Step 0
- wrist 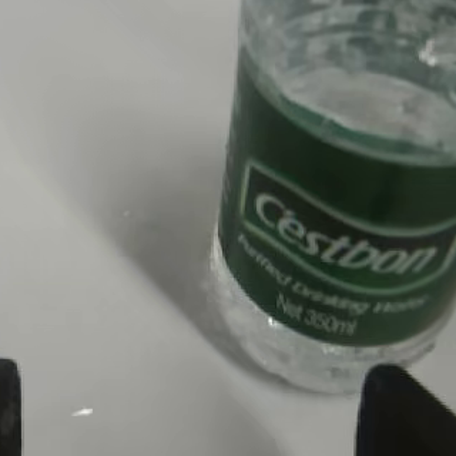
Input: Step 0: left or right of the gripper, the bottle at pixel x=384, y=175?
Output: Right, as far as I can tell.
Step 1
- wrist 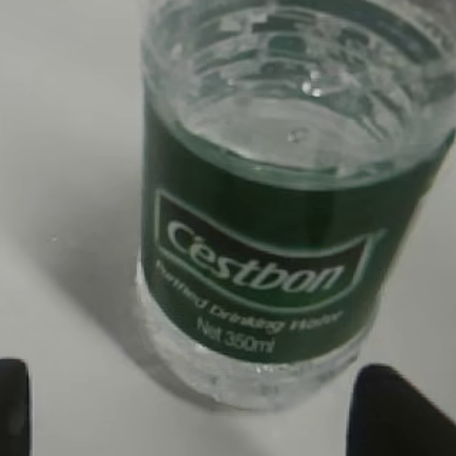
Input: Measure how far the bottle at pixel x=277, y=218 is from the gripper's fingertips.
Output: About 3.4cm.
